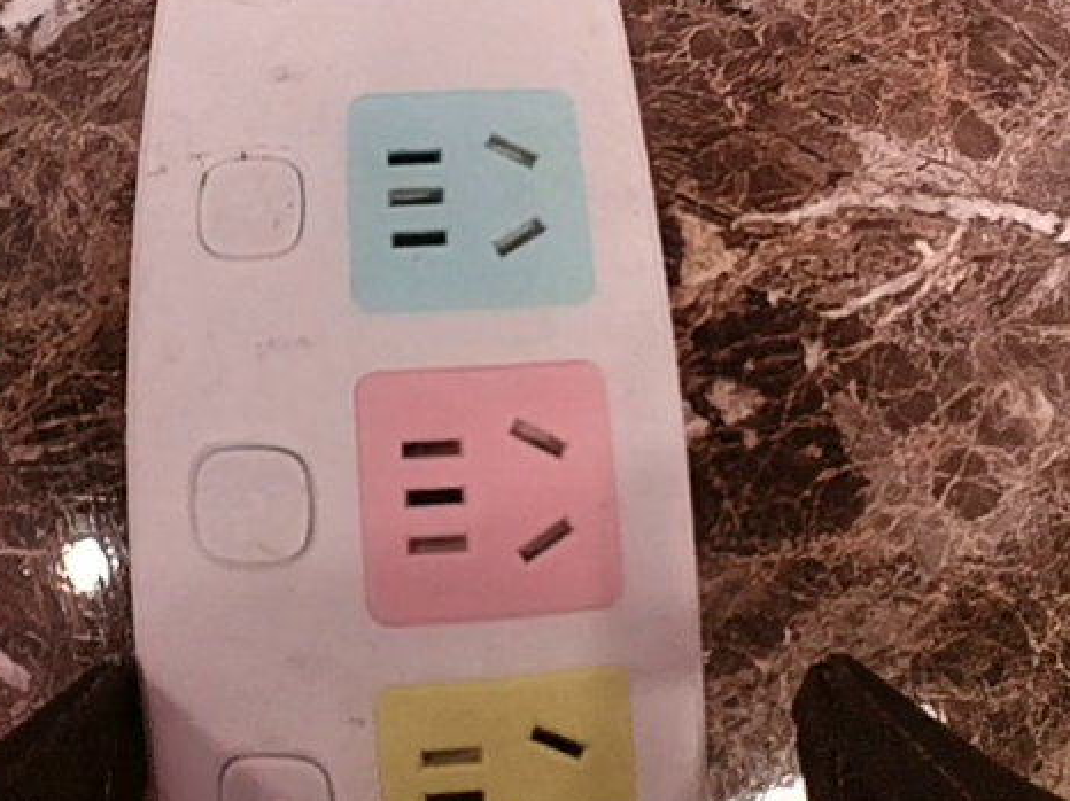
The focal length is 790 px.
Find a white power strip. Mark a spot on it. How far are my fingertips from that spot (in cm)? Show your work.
Where the fingertips would meet: pixel (481, 719), depth ≈ 9.2 cm
White power strip: pixel (414, 561), depth ≈ 9.8 cm
Forward = object depth − fingertip depth = 9.8 − 9.2 = 0.6 cm
Right of the fingertips ≈ -0.9 cm
Down from the fingertips ≈ -2.1 cm
Straight-line distance = √(forward² + right² + down²) = √(0.6² + (-0.9)² + (-2.1)²) = 2.4 cm
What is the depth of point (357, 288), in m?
0.11
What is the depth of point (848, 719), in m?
0.08
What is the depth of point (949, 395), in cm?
14.2
